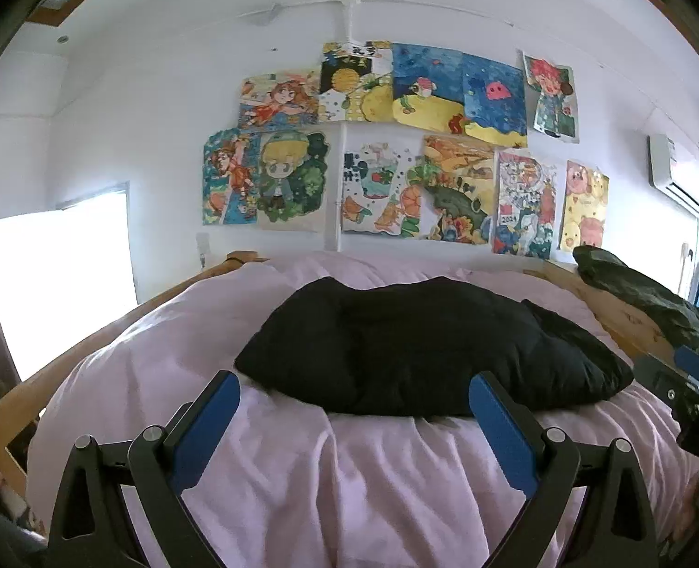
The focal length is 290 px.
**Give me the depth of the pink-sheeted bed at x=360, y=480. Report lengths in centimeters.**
18.2cm

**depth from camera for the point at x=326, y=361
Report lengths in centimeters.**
27.1cm

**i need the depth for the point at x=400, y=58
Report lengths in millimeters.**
733mm

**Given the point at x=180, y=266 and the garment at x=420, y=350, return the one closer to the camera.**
the garment at x=420, y=350

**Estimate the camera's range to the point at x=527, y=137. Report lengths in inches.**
30.0in

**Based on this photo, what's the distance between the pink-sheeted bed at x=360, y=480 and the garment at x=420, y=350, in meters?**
0.139m

